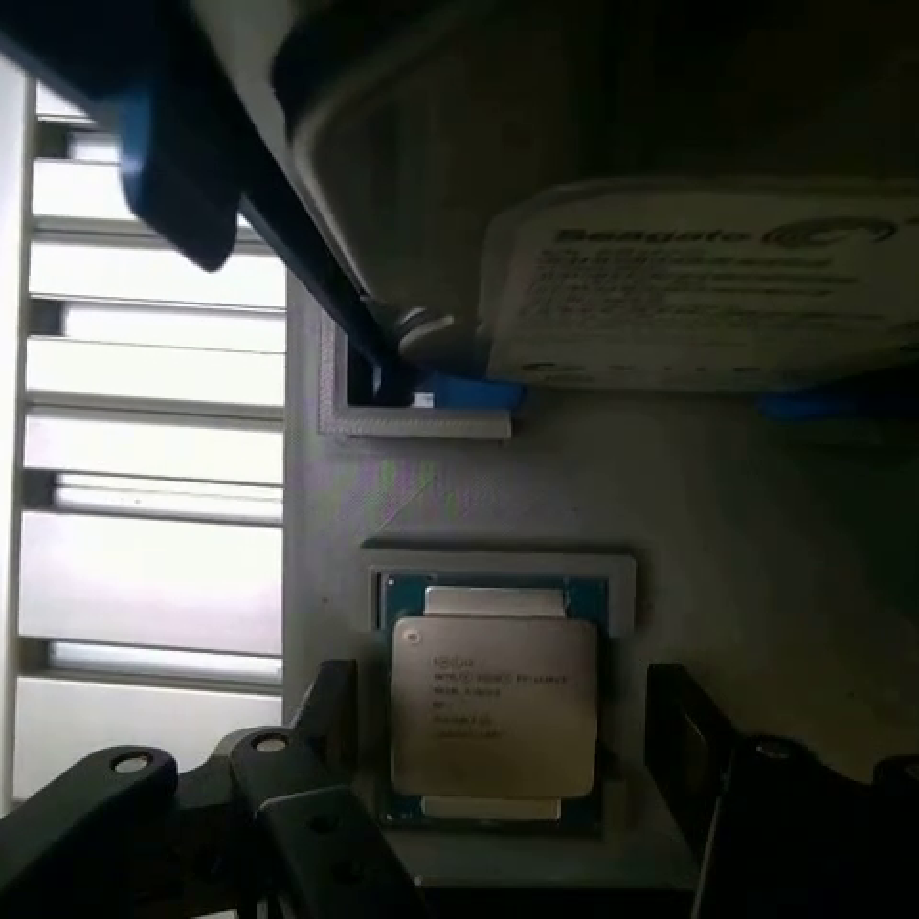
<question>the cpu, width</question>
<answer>5.5 centimeters</answer>
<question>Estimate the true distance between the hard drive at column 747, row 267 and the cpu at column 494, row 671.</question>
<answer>11.1 centimeters</answer>
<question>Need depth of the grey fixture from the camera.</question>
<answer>16.3 centimeters</answer>
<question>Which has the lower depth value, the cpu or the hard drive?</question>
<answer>The hard drive</answer>
